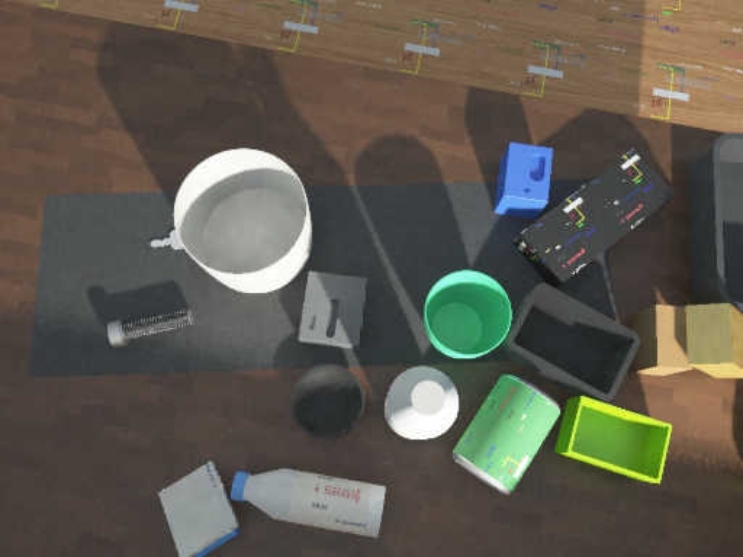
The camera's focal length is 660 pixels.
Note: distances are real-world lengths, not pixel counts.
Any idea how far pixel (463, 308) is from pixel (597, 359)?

About 16.7 cm.

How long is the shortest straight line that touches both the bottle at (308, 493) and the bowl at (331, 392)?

About 3.7 cm.

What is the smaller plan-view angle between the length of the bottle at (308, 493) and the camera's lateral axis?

About 10 deg.

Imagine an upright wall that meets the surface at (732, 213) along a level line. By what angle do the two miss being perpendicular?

About 0 deg.

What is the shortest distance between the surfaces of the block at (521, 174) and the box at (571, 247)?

About 0.7 cm.

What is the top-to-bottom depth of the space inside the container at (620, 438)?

About 4.8 cm.

